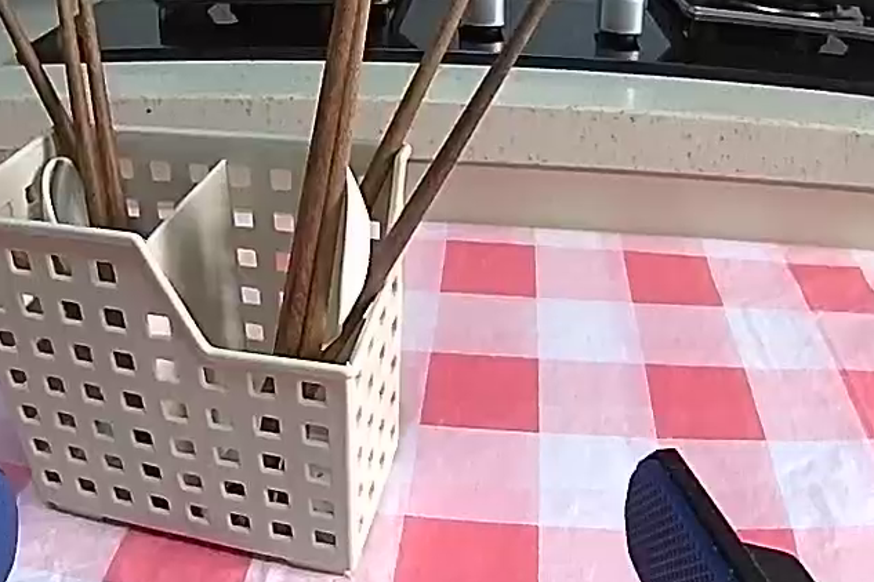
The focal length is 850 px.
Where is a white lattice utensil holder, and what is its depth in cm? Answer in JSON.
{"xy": [153, 402], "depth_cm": 29.0}
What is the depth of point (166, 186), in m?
0.34
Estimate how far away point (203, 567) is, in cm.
32.1
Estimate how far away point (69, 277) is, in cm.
27.4
